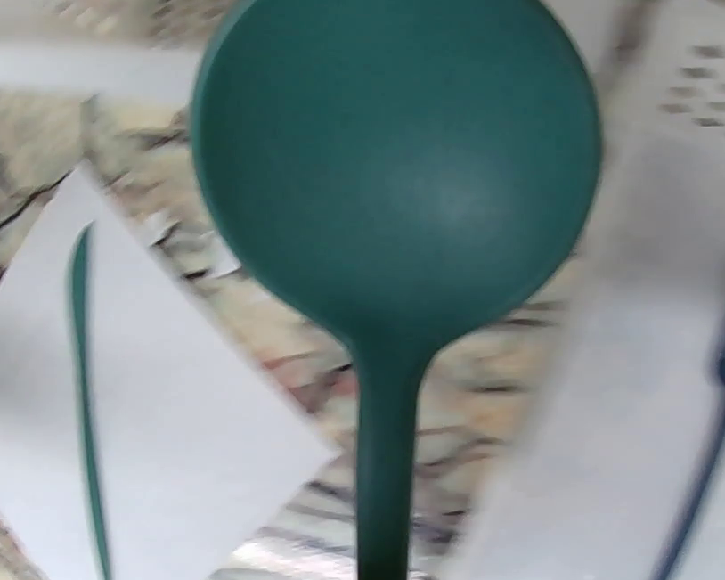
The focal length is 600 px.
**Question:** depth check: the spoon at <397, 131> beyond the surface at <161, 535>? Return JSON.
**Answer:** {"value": false}

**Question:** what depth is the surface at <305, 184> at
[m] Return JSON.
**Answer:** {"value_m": 0.064}

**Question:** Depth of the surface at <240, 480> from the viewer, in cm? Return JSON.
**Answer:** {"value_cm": 25.5}

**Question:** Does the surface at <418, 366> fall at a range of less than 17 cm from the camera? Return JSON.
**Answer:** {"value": true}

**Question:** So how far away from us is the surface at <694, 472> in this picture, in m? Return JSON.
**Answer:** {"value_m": 0.206}

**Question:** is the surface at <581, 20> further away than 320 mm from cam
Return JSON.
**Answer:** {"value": false}

